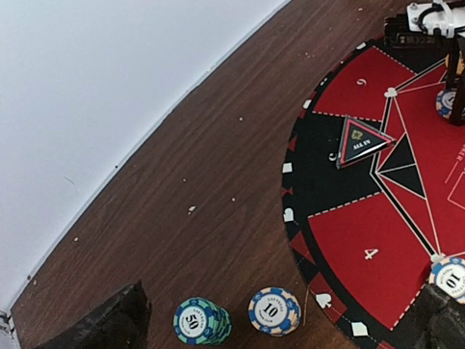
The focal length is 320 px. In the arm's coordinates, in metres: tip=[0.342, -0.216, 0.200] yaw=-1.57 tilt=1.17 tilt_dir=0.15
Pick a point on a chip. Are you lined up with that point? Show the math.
Chip: pixel (453, 275)
Spot straight below the gripper: (358, 346)
Gap right in the picture ≈ 0.084 m
Gap up in the picture ≈ 0.042 m
Picture right, in the arm's axes = (cos(yaw), sin(yaw)) = (cos(-1.57), sin(-1.57)) = (0.001, -1.000)
Picture up, in the arm's axes = (-sin(yaw), cos(yaw)) = (1.000, 0.001)
Move = gap right * picture right + gap up * picture up = 0.084 * (0.001, -1.000) + 0.042 * (1.000, 0.001) = (0.042, -0.084) m
Target = tip + move = (0.342, -0.216) + (0.042, -0.084) = (0.384, -0.300) m
Distance to move = sqrt(0.042^2 + (-0.084)^2) = 0.094 m
Lined up (within 0.02 m)? 0.094 >= 0.02, so no
